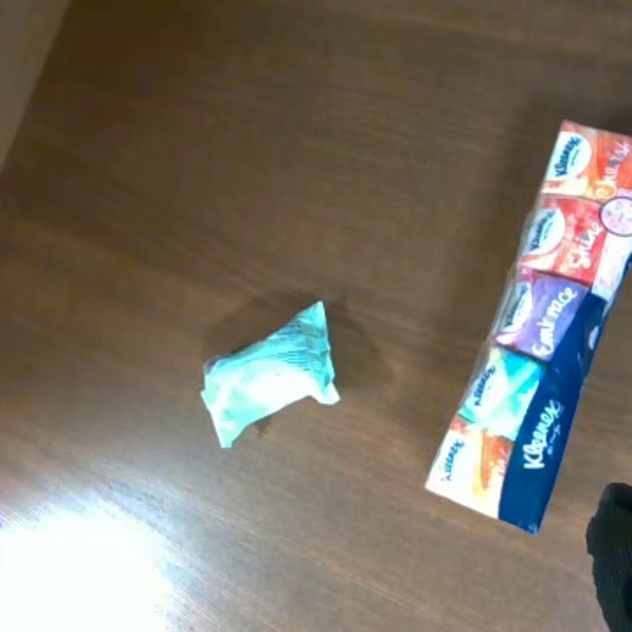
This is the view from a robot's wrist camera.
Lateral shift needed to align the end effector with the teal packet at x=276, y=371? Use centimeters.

2.9 cm left

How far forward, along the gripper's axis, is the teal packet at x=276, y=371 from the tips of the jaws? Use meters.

0.299 m

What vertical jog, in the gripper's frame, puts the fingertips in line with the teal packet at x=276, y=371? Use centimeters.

15.4 cm down

